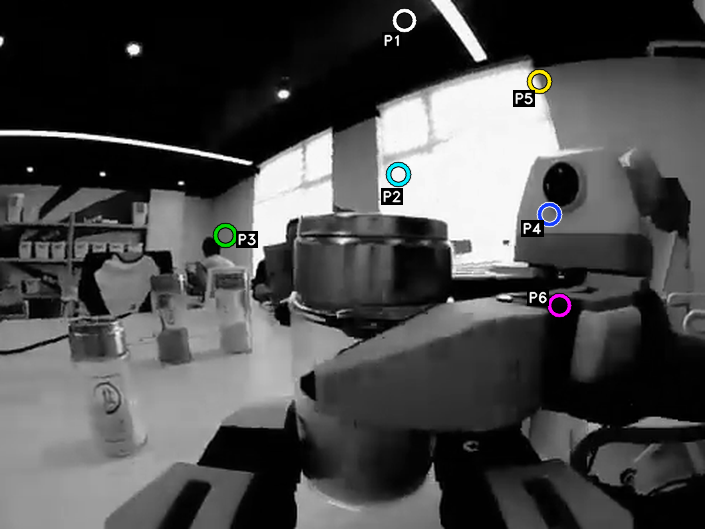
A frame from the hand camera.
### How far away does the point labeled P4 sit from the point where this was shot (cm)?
12 centimeters.

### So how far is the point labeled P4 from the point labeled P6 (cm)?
8 centimeters.

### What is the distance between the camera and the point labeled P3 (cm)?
497 centimeters.

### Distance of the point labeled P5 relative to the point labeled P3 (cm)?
507 centimeters.

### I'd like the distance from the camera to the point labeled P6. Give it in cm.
6 centimeters.

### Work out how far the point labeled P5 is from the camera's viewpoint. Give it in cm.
180 centimeters.

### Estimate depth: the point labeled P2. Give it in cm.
281 centimeters.

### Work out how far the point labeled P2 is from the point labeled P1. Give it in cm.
150 centimeters.

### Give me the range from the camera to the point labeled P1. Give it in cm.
184 centimeters.

